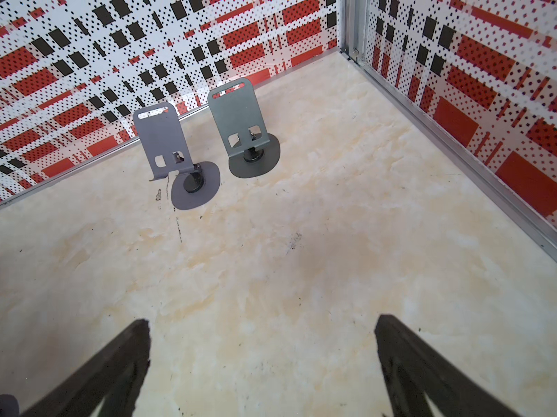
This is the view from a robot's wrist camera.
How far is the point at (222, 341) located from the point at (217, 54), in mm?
About 454 mm.

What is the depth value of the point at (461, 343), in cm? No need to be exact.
About 20 cm.

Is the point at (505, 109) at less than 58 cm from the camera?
Yep.

